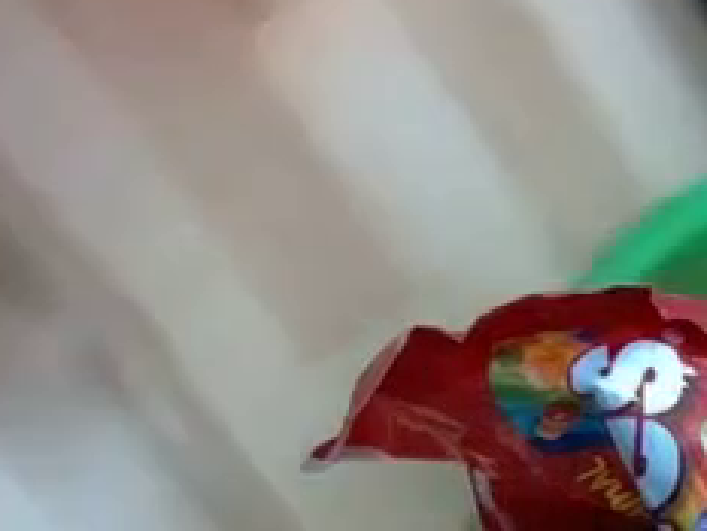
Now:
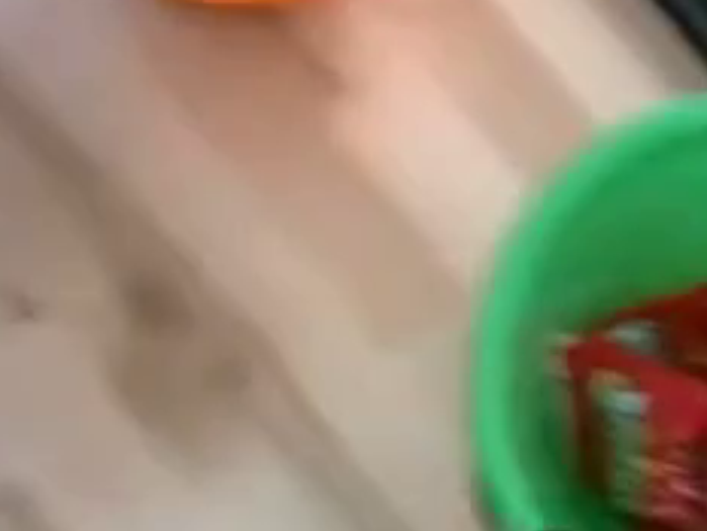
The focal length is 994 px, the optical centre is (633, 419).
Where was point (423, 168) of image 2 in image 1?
[366, 121]
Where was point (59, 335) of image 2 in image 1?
out of view
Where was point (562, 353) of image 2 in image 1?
hidden
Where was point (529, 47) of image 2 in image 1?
out of view
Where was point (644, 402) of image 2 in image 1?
hidden
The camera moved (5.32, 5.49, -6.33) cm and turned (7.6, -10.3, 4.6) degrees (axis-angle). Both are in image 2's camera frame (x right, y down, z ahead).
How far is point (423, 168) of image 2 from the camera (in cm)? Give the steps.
Match in image 1: (366, 121)
Lens distortion: small
Corrected for the turn = (366, 121) rotated by (-7.6, 10.3, -4.6) degrees = (539, 281)
Parallax in x = 539 - 423 = 116 px
Pixels from centre = 539 - 633 = -94 px
Depth = (focal length * move right - pixels from centre * move ahead) / parallax = (994 * 5.32 - (-94) * (-6.33)) / 116 = (5288.08 - 595.02) / 116 = 4693.06 / 116 = 40.5 cm
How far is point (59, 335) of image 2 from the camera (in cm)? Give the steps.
Match in image 1: out of view, so can't triangulate
Depth by eye: about 37.7 cm
